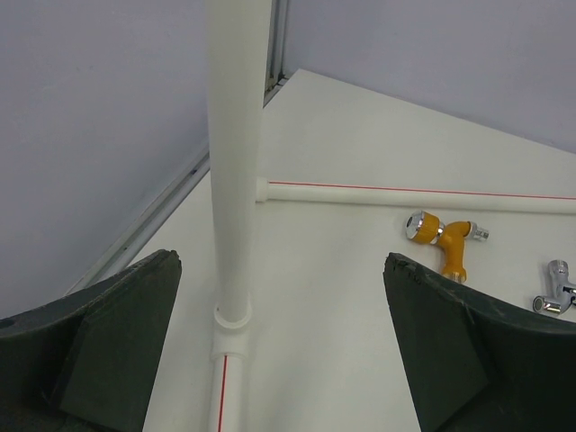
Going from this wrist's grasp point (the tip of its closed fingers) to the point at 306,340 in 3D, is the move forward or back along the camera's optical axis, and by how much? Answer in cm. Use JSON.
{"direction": "forward", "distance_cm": 20.1}

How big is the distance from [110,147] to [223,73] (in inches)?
11.51

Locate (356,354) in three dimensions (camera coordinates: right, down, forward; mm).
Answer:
(67, 134, 346)

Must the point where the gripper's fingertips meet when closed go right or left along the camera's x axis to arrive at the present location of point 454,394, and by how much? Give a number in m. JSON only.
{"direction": "right", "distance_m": 0.045}

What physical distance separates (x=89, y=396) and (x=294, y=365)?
27.4cm

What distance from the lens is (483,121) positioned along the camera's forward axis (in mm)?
647

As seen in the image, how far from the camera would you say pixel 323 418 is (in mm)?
307

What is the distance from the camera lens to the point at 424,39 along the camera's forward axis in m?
0.591

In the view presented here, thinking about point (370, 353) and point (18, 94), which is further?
point (370, 353)

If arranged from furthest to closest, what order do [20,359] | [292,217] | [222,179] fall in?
[292,217], [222,179], [20,359]

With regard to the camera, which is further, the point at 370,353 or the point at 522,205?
the point at 522,205

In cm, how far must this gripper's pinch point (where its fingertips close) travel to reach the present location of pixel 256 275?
24.9

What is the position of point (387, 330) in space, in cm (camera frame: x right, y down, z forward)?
(10.2, 11.7, 36.6)

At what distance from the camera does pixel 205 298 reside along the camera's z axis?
369 millimetres

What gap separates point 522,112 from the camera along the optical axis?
0.610 meters

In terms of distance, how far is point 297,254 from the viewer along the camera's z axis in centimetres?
41.6

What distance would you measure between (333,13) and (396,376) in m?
0.586

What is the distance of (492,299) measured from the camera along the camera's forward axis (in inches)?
3.71

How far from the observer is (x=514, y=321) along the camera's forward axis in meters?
0.075

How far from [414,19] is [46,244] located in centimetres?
61.8

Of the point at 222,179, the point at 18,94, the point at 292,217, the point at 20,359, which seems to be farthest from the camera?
the point at 292,217

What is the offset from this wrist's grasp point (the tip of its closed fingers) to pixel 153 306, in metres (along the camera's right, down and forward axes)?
(-0.043, 0.012, -0.028)

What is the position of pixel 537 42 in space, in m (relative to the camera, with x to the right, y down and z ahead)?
(0.381, -0.268, 0.535)

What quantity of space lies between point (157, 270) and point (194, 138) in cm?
45.6

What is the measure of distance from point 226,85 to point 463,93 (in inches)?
23.77

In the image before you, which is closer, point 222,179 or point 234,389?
point 222,179

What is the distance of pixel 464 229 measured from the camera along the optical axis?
44.1 cm
